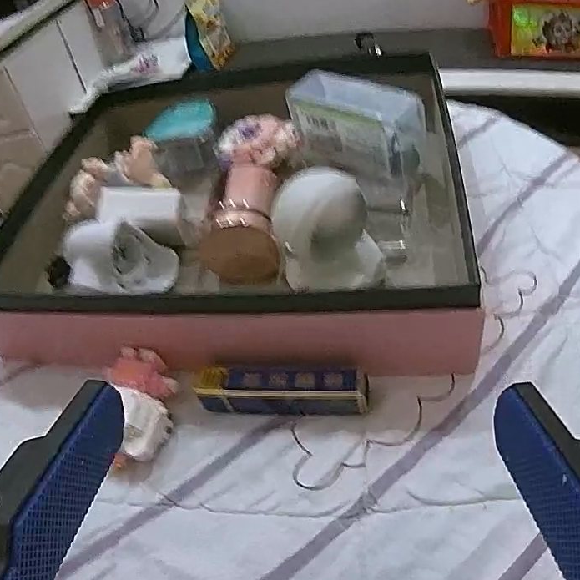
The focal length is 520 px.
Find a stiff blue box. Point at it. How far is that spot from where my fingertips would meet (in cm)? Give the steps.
Where the fingertips would meet: pixel (310, 393), depth ≈ 12.9 cm
Stiff blue box: pixel (282, 388), depth ≈ 22.3 cm
Ahead = object depth − fingertip depth = 22.3 − 12.9 = 9.4 cm
Right of the fingertips ≈ -1.1 cm
Down from the fingertips ≈ 2.4 cm
Distance = √(ahead² + right² + down²) = √(9.4² + (-1.1)² + 2.4²) = 9.8 cm
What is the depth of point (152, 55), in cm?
130.0
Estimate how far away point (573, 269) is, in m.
0.259
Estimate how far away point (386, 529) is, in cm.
18.3
